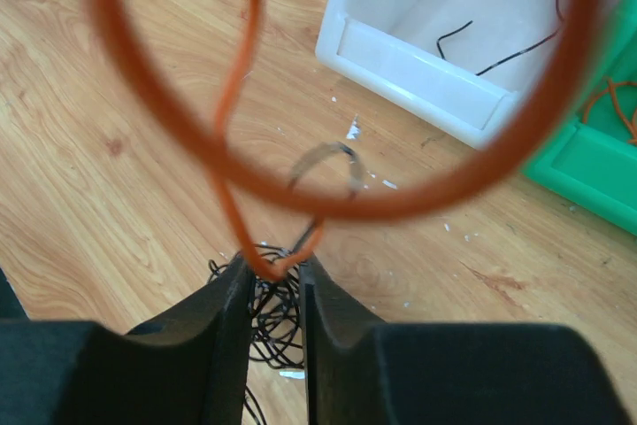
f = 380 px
Operator: can u tell if the white plastic bin at (379, 35) is left or right of gripper
Robot: right
Operator: Tell me how much farther the gripper must advance to line up with the white plastic bin at (379, 35). Use cm. Leave out the unit.
Robot: 11.5
